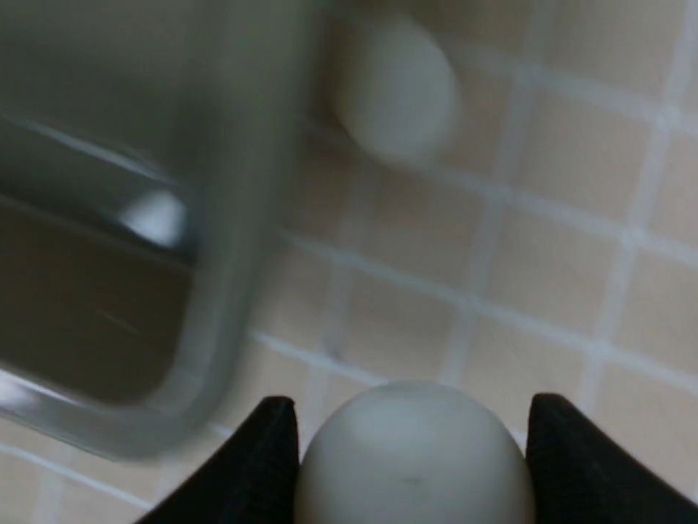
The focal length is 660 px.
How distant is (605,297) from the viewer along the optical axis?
8.99 inches

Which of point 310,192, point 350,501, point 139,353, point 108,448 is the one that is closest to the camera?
point 350,501

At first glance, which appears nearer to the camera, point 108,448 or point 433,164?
point 108,448

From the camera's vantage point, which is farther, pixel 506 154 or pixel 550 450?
pixel 506 154

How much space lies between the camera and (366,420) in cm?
10.5

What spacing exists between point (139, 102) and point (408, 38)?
4.05 inches

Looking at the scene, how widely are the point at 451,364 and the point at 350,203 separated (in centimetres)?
7.0

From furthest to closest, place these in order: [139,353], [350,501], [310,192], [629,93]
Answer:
[310,192] → [629,93] → [139,353] → [350,501]

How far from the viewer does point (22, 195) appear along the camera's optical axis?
267mm

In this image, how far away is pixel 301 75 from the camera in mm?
240

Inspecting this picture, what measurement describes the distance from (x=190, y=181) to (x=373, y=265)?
0.08m

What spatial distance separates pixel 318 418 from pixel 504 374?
0.07 m

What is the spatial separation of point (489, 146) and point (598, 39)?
50 mm

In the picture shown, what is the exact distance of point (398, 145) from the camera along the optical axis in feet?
0.78

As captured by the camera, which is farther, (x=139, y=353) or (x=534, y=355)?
(x=534, y=355)

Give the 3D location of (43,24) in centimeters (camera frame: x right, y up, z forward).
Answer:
(-11.3, 8.8, 25.6)

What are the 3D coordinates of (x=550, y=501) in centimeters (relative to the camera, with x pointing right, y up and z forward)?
(3.1, -3.7, 10.0)

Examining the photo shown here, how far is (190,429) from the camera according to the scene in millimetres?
167

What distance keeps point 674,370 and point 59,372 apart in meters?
0.20

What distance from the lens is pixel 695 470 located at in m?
0.23

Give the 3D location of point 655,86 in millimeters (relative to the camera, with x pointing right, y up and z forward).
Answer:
(103, 59, 218)

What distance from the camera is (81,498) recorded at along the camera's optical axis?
276 mm

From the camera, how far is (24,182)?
0.27 metres
